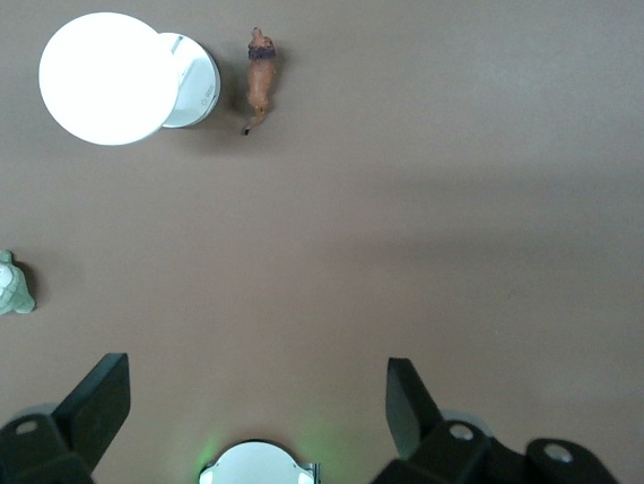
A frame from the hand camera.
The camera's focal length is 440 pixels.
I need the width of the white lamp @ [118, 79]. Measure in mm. About 110 millimeters, judging by the image.
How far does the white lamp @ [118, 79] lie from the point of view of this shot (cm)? Close to 37.8 centimeters.
